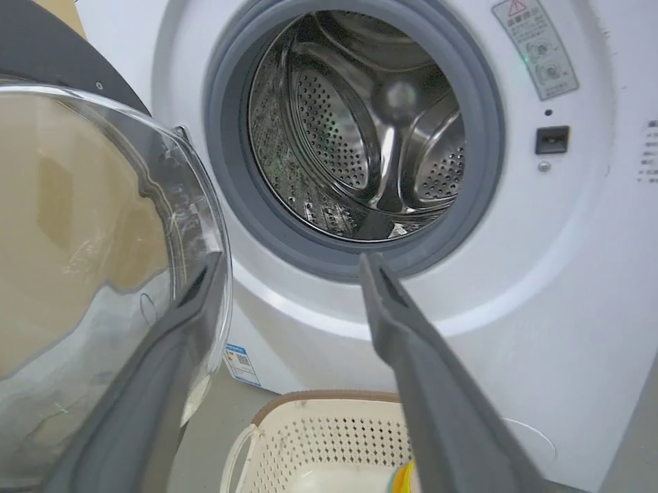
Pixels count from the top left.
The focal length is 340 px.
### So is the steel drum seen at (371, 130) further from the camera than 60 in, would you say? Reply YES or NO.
NO.

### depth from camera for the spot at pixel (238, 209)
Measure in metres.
Around 0.465 m.

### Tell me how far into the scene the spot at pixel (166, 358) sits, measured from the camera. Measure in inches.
Around 2.8 in.

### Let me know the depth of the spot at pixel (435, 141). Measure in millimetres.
Around 685 mm.

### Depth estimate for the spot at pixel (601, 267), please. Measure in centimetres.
Around 30.4 cm.

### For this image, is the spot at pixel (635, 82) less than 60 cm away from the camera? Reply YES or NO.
YES.

